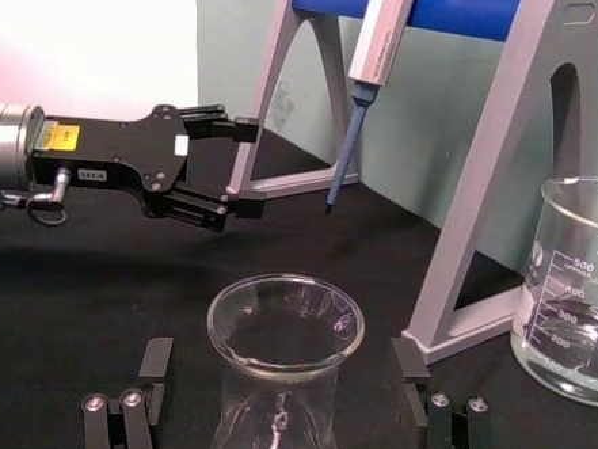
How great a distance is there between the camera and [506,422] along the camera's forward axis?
1.071 feet

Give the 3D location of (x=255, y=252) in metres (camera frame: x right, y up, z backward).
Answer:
(-0.039, -0.025, -0.479)

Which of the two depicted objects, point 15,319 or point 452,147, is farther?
point 452,147

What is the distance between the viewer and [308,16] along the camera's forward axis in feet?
1.716

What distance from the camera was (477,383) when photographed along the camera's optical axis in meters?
0.353

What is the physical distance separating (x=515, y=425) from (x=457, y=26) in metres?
0.247

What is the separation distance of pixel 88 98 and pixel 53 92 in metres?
0.065

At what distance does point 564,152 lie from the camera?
0.370 metres

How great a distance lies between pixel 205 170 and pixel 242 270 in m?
0.248

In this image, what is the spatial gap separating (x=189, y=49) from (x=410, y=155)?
2.060 feet

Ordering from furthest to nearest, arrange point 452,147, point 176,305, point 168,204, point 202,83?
point 202,83 > point 452,147 > point 176,305 > point 168,204

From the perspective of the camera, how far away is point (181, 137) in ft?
1.136

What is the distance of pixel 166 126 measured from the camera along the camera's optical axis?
1.150 ft

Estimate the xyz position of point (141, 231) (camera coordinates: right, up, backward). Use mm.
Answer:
(-150, -6, -500)

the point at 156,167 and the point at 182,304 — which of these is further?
the point at 182,304

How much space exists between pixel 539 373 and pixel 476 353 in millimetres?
40

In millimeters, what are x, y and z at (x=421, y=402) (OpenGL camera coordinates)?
(32, -47, -147)

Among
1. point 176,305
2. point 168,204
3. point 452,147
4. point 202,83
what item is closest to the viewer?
point 168,204

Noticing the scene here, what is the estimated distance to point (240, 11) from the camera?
842mm

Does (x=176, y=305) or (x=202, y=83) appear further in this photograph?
(x=202, y=83)

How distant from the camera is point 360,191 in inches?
24.70

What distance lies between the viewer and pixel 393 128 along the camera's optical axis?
58.5 cm

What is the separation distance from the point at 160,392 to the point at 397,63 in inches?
19.31
